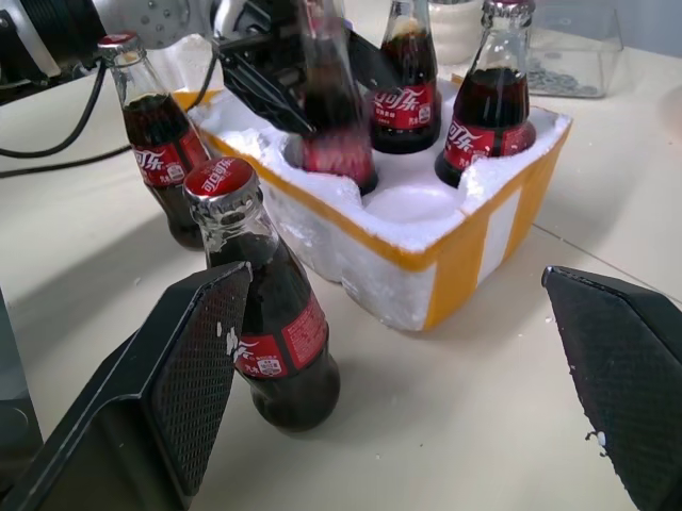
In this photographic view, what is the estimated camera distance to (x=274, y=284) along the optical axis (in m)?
0.18

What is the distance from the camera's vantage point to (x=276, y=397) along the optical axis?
0.22m

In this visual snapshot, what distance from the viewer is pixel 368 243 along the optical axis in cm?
24.3

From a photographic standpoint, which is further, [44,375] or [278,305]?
[44,375]

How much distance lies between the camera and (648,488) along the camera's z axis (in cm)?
6.6

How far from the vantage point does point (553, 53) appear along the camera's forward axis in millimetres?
570

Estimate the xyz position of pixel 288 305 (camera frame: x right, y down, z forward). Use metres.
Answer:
(-0.021, 0.022, 0.188)

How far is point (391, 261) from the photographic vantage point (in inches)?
9.19

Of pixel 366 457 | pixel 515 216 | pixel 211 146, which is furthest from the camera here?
pixel 211 146

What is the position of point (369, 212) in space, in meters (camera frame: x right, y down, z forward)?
(0.021, -0.028, 0.272)

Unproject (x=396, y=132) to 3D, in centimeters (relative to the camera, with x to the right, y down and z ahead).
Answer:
(4.8, -9.7, 33.0)

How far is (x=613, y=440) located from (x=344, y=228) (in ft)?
0.63

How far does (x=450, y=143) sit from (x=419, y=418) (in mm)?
185

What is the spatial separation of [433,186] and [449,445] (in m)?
0.17

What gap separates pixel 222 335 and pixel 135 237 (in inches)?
15.00

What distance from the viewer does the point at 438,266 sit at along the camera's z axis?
237 mm

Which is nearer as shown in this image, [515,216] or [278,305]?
[278,305]

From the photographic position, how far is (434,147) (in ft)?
1.10

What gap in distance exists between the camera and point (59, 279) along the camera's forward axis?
0.39 m

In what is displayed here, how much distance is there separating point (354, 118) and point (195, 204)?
159mm

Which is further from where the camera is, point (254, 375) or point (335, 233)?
point (335, 233)

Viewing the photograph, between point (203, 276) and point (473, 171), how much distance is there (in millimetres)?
217

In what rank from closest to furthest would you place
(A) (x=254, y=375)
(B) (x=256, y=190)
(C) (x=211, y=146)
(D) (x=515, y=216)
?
(B) (x=256, y=190)
(A) (x=254, y=375)
(D) (x=515, y=216)
(C) (x=211, y=146)
